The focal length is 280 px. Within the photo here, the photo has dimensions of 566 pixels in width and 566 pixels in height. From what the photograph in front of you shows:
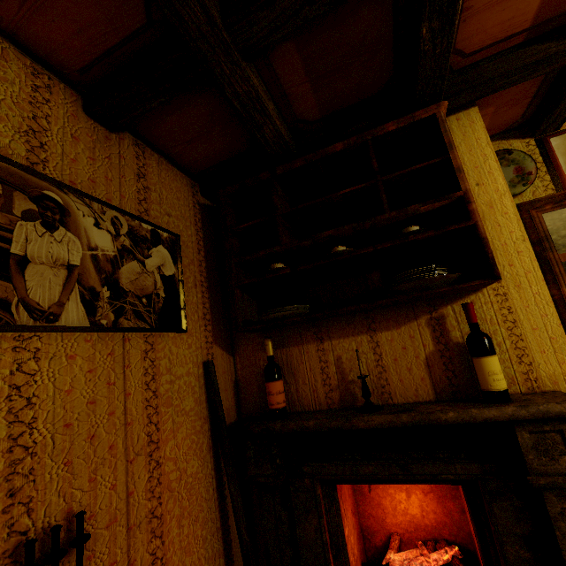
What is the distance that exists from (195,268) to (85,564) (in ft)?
4.47

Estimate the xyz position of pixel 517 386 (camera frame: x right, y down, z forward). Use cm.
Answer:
(115, 51, 139)

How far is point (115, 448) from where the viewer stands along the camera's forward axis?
43.0 inches

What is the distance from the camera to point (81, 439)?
99 cm

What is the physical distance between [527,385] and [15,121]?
245cm

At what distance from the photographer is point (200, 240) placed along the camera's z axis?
195 cm

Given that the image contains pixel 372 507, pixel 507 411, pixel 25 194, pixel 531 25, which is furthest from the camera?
pixel 372 507

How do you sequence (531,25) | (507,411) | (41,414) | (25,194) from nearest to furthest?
(41,414), (25,194), (507,411), (531,25)

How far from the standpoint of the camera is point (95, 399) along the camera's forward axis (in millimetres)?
1067

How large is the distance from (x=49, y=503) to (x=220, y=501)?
0.93 metres

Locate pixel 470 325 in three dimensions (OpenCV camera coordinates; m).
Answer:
(0.93, 0.21, 1.40)

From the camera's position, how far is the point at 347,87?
153 centimetres

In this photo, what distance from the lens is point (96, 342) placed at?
1120 mm

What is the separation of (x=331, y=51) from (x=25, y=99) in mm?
1295

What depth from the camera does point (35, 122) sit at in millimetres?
1098

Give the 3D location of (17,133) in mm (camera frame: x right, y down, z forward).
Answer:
(-965, -544, 1027)

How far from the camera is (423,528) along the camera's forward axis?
1845 millimetres

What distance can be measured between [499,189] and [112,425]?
7.20 feet

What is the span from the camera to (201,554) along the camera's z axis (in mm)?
1351

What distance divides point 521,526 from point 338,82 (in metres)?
2.29

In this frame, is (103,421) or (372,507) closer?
(103,421)

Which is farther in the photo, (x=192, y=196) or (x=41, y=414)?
(x=192, y=196)
